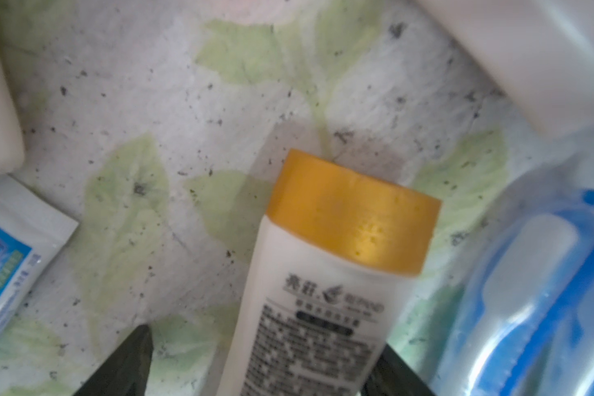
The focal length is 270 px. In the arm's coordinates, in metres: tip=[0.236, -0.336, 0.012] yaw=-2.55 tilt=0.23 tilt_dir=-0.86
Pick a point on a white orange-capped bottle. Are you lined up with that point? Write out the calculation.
White orange-capped bottle: at (322, 308)
Going straight down, the gripper lands at: (256, 340)
Gap right in the image ≈ 0.016 m
Gap up in the image ≈ 0.033 m
Image right, in the arm's axes = (cos(yaw), sin(yaw)) = (cos(-2.55), sin(-2.55)) = (-0.830, -0.558)
Image up, in the arm's axes = (-sin(yaw), cos(yaw)) = (0.558, -0.830)
Move = gap right × image right + gap up × image up = 0.016 × (-0.830, -0.558) + 0.033 × (0.558, -0.830) = (0.005, -0.036) m
Goal = tip + move = (0.236, -0.336) + (0.005, -0.036) = (0.241, -0.372) m
Distance to move = √(0.005² + (-0.036)²) = 0.036 m
Lined up (within 0.02 m)? 0.036 ≥ 0.02, so no
